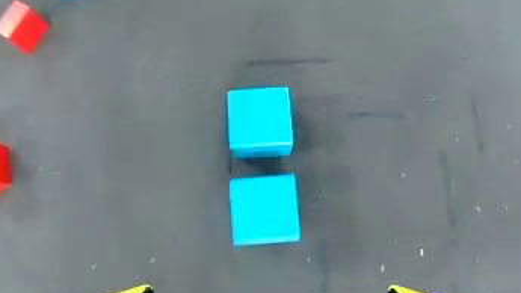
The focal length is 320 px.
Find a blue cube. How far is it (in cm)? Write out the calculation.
Pixel: (263, 201)
Endpoints: (261, 177), (267, 244)
Span in the image = sqrt((267 - 261)^2 + (244 - 177)^2) = 67 px
Actual span: about 3.0 cm
Depth = focal length * actual span / span in the image = 320 * 3.0 / 67 = 14.3 cm
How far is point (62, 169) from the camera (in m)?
0.17
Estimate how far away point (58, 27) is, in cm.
18.8
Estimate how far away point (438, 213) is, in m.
0.18
